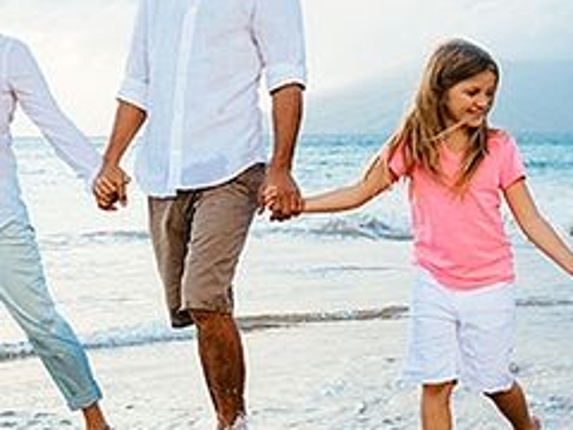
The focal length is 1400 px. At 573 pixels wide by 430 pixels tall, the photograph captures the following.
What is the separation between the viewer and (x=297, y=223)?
901 inches

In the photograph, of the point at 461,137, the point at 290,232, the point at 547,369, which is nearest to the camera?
the point at 461,137

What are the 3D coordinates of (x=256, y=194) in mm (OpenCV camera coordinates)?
(-125, -84, 5826)

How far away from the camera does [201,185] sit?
18.9 ft

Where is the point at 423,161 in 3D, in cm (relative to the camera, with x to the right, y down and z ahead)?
(54, -21, 559)

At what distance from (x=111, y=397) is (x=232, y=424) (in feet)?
7.00

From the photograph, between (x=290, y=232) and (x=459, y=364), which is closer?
(x=459, y=364)

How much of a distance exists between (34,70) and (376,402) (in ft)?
8.76

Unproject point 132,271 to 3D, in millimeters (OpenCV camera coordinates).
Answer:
(-1639, 597, 14820)

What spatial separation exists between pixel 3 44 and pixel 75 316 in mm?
5368

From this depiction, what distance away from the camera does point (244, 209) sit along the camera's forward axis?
227 inches

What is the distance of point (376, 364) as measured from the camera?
8815mm

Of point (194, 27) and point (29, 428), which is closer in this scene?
point (194, 27)

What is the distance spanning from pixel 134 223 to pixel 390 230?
4199mm

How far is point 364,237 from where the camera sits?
2011cm

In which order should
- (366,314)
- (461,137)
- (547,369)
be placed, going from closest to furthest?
1. (461,137)
2. (547,369)
3. (366,314)

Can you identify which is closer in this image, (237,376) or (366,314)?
(237,376)

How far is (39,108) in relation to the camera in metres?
6.19

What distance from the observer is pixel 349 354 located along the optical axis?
9.24m

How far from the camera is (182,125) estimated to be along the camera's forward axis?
227 inches

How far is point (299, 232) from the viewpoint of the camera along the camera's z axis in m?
20.8

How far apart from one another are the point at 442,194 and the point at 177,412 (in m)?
2.39

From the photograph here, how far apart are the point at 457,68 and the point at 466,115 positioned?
0.19 metres
